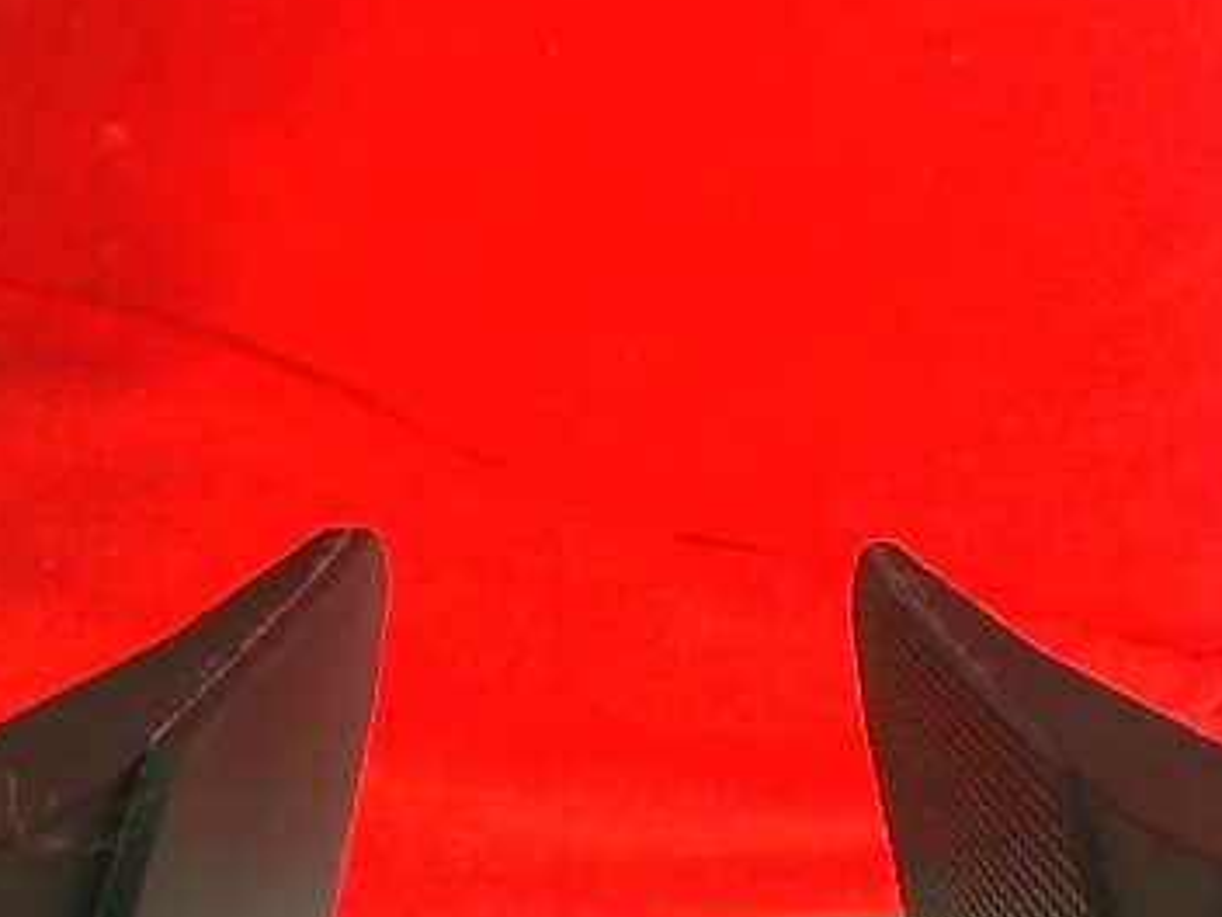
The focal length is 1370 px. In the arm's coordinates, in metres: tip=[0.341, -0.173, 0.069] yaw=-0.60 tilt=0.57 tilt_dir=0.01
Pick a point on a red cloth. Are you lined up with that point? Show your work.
Red cloth: at (640, 85)
Spot straight below the gripper: (438, 356)
Offset right in the image ≈ 0.030 m
Offset up in the image ≈ 0.035 m
Image right, in the arm's axes = (cos(yaw), sin(yaw)) = (cos(-0.60), sin(-0.60)) = (0.825, -0.565)
Image up, in the arm's axes = (-sin(yaw), cos(yaw)) = (0.565, 0.825)
Move = offset right · image right + offset up · image up = 0.030 · (0.825, -0.565) + 0.035 · (0.565, 0.825) = (0.045, 0.012) m
New position = tip + move = (0.341, -0.173) + (0.045, 0.012) = (0.386, -0.161) m
Distance to move = √(0.045² + 0.012²) = 0.047 m
Lined up (within 0.02 m)? 0.047 ≥ 0.02, so no
